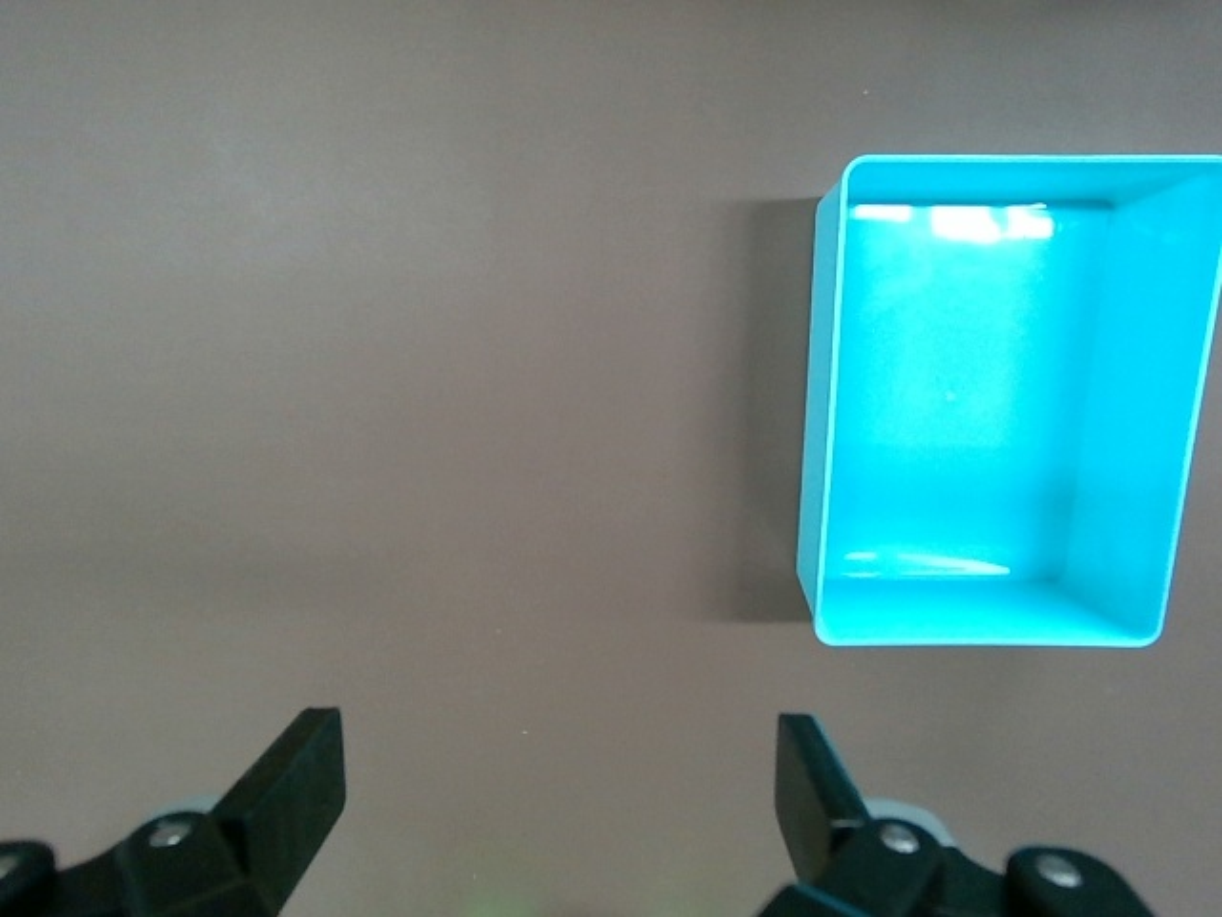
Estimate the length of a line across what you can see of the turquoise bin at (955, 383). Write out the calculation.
Actual size ≈ 31.8 cm
Opposite edges: (1009, 157), (1009, 644)
Size in pixels = 644 − 157 = 487 px
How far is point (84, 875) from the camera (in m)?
0.104
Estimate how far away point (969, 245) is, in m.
0.550
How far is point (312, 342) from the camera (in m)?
0.573
